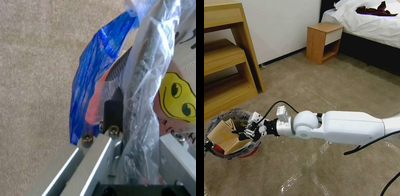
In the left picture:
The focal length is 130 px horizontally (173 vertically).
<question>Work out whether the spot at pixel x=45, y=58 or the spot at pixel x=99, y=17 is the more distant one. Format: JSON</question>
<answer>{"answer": "spot at pixel x=99, y=17"}</answer>
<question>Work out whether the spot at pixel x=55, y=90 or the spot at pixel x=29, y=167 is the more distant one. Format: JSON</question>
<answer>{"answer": "spot at pixel x=55, y=90"}</answer>
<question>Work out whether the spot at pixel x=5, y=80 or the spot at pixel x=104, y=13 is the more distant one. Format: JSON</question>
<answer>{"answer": "spot at pixel x=104, y=13"}</answer>
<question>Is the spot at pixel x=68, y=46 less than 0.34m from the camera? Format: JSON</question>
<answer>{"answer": false}</answer>
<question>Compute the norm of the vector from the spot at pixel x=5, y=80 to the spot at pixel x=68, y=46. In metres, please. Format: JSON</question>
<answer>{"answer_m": 0.204}</answer>
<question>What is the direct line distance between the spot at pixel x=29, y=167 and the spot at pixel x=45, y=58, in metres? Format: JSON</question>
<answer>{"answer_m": 0.243}</answer>
